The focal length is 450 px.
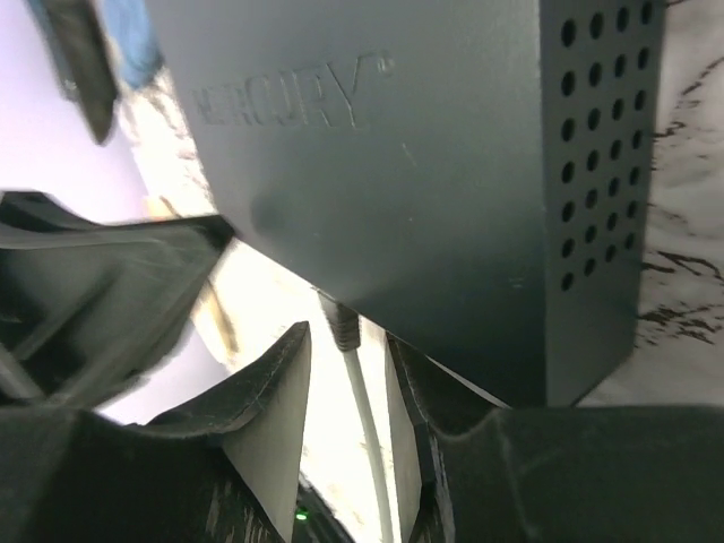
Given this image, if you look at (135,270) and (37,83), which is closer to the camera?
(135,270)

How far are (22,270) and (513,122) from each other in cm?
18.0

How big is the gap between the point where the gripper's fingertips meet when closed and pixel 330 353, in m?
0.077

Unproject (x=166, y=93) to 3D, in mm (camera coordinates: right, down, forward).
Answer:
(-127, -115, 281)

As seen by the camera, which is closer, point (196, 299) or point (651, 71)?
point (651, 71)

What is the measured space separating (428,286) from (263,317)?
0.253 metres

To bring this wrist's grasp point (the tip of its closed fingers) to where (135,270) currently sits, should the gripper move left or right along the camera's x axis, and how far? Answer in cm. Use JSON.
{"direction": "left", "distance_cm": 7.2}

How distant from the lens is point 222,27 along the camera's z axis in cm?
10.7

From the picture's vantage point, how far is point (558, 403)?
66 mm

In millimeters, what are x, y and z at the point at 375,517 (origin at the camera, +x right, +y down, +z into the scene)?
(6, 157, 284)

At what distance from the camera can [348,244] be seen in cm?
9.8

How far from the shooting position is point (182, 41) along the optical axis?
133 mm

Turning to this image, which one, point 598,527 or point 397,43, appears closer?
point 598,527

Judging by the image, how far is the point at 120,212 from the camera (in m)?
0.570

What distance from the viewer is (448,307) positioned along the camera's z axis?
0.076 m

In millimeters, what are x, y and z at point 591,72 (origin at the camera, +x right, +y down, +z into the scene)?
(26, -23, 50)

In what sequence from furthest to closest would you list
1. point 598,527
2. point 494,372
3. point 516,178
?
point 494,372 > point 516,178 > point 598,527

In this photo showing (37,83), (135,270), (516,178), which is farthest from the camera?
(37,83)

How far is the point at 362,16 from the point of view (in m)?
0.062

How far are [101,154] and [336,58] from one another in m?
0.585

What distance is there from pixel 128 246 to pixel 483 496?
0.466 ft

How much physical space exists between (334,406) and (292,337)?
0.460 feet

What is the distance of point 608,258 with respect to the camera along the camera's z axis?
6.4 centimetres

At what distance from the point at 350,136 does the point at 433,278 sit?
29mm

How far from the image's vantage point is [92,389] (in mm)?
157

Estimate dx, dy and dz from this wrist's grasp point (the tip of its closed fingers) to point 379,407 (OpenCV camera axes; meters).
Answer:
(0.012, 0.039, 0.047)

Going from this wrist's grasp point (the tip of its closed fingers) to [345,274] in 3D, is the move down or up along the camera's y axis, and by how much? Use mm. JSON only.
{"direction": "up", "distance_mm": 20}
